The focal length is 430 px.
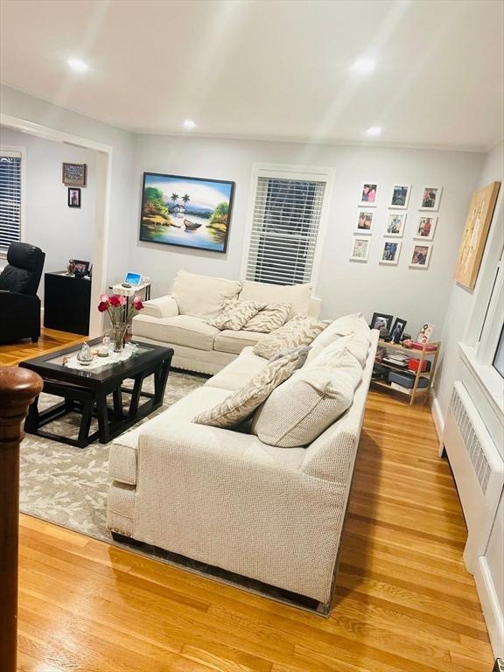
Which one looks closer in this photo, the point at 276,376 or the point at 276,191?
the point at 276,376

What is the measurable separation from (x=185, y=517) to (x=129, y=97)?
11.3 ft

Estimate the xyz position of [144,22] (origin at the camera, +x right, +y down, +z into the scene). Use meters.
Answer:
(-0.54, -1.58, 2.15)

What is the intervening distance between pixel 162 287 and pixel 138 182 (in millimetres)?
1348

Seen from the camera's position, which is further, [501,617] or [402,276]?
[402,276]

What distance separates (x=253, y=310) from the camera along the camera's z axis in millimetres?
4496

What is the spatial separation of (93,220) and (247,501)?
16.0ft

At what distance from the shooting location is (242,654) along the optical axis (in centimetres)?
152

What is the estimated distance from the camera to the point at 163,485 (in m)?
1.80

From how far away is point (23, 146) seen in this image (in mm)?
5621

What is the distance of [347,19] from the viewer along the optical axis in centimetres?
189

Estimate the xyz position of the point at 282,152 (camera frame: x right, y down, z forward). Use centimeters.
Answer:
(34, -208, 485)

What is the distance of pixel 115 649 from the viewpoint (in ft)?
4.84

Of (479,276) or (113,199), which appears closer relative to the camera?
(479,276)

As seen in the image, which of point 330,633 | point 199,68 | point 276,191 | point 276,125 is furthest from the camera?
point 276,191

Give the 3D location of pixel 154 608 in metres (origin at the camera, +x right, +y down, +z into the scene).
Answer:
(-0.38, 1.05, 1.65)

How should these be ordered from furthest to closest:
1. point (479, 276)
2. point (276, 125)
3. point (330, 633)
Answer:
point (276, 125) > point (479, 276) > point (330, 633)

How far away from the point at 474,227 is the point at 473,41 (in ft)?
6.36

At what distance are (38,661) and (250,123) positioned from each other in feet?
13.9

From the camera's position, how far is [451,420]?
2965 millimetres

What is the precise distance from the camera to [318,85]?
279 cm

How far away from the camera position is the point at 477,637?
1707 millimetres

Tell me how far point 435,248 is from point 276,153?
2.05 meters
